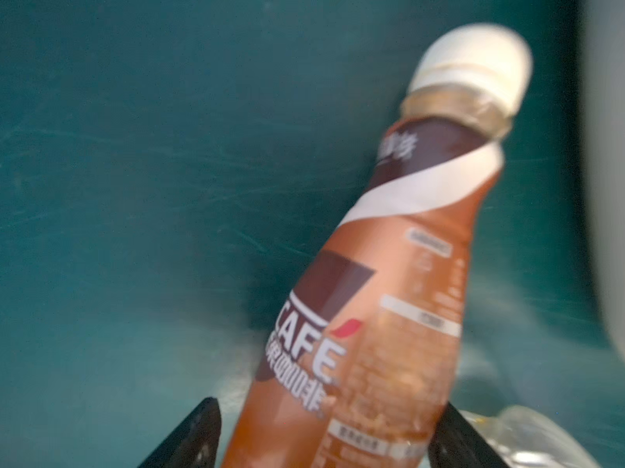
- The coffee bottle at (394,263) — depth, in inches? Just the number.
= 2.8
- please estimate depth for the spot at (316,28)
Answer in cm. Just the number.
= 10.1
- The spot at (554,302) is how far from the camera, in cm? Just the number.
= 11.5
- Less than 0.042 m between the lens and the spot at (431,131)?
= No
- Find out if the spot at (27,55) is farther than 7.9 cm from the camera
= Yes
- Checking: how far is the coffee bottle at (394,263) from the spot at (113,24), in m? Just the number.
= 0.128
